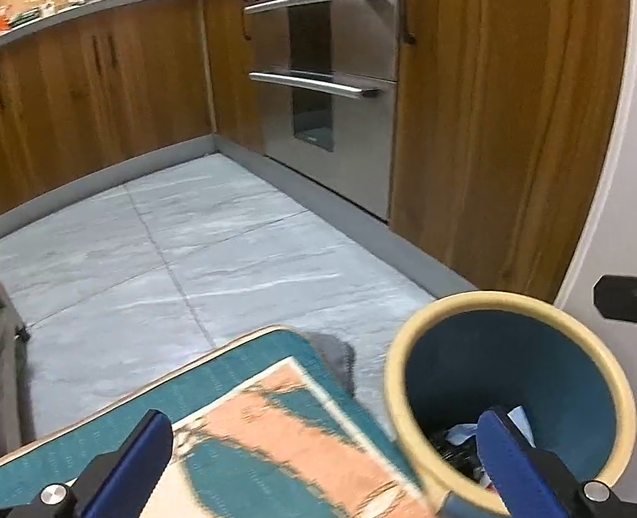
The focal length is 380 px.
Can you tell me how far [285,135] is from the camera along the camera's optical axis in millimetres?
1074

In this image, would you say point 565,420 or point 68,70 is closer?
point 565,420

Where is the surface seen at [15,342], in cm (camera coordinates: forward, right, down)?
(70.0, -74.9, 17.4)

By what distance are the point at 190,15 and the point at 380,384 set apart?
149.7 centimetres

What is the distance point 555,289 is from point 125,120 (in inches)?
59.78

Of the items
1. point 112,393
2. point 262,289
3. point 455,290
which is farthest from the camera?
point 262,289

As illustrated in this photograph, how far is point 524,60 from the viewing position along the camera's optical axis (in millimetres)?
427

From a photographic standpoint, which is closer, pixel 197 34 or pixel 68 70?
pixel 68 70

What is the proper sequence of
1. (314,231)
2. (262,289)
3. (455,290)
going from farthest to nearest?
(314,231)
(262,289)
(455,290)

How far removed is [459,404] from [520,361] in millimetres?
102

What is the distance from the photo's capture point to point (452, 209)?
2.159 ft

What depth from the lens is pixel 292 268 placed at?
35.23 inches

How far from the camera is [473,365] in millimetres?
422

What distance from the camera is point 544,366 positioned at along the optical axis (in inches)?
15.08

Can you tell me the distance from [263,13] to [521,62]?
774 mm

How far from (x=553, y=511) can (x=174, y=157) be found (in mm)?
1685

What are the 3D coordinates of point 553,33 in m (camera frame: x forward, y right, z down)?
(0.369, 0.306, -0.316)

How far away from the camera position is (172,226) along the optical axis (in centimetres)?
109.4

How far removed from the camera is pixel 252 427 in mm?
303

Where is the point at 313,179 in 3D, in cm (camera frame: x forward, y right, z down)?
(104.6, -1.5, -22.1)

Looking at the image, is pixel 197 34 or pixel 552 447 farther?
pixel 197 34

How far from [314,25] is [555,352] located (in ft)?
2.682

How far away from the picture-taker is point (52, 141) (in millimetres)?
1159
